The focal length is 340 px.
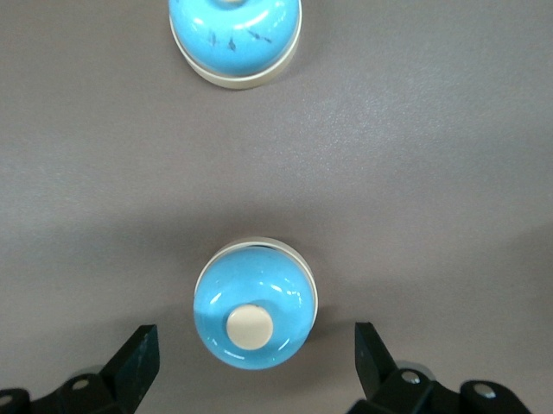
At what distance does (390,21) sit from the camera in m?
0.169

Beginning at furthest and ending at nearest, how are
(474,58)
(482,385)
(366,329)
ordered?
(474,58) > (366,329) > (482,385)

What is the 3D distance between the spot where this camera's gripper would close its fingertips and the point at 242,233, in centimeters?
5.0

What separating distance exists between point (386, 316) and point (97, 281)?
0.161m

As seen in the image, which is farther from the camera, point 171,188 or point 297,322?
point 171,188

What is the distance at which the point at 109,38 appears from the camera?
0.570 ft

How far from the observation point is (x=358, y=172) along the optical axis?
17.6 cm

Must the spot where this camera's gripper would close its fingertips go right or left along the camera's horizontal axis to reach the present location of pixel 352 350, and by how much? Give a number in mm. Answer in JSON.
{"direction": "right", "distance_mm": 51}

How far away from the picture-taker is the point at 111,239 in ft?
0.598

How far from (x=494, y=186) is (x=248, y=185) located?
130 millimetres

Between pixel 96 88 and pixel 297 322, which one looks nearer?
pixel 297 322

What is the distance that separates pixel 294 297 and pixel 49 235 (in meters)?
0.140

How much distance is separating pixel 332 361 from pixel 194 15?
184mm

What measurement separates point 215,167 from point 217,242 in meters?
0.041

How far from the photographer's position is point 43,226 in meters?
0.183

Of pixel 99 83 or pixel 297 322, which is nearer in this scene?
pixel 297 322

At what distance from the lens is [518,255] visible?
0.579 ft

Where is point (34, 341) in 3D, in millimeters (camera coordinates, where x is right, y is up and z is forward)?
(-138, -76, 188)

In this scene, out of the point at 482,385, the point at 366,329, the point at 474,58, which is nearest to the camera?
the point at 482,385

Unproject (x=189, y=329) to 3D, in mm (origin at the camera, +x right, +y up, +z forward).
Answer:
(-50, -67, 186)

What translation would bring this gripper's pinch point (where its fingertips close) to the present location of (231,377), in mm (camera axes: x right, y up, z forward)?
(-16, -36, 23)

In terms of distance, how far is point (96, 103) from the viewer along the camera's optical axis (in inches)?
6.95

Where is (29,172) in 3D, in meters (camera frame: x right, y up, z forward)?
(-0.135, 0.020, 0.180)

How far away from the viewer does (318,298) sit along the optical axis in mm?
182

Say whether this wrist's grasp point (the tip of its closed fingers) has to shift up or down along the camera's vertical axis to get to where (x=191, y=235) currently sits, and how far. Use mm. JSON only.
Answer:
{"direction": "up", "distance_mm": 45}

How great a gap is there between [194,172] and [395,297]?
12.8cm

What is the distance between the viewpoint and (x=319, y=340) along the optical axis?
184 mm
